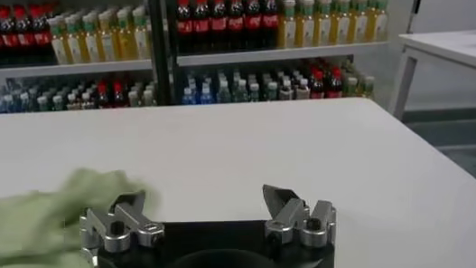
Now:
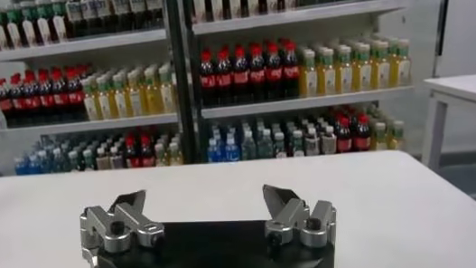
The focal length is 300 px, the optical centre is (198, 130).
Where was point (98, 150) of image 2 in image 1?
[69, 96]
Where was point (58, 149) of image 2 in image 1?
[25, 94]
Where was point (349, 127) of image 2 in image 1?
[322, 80]
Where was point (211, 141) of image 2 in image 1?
[186, 90]
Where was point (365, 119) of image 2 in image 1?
[338, 73]
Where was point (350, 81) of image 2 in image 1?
[328, 34]
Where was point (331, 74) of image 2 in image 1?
[310, 25]
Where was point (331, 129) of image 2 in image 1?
[305, 81]
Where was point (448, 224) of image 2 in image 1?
[401, 162]
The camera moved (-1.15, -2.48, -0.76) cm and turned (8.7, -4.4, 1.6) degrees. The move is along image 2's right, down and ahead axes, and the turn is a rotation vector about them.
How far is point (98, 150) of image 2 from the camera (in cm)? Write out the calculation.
Same point in image 1: (69, 96)
Lens distortion: small
Without the rotation = (69, 96) rotated by (-8.7, 4.4, -1.6) degrees = (96, 145)
Disparity in y = 145 - 150 = -5 px, too small to triangulate
Depth by eye ≈ 149.2 cm
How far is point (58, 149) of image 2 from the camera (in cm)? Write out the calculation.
Same point in image 1: (25, 94)
Lens distortion: small
Without the rotation = (25, 94) rotated by (-8.7, 4.4, -1.6) degrees = (55, 145)
Disparity in y = 145 - 149 = -4 px, too small to triangulate
Depth by eye ≈ 152.6 cm
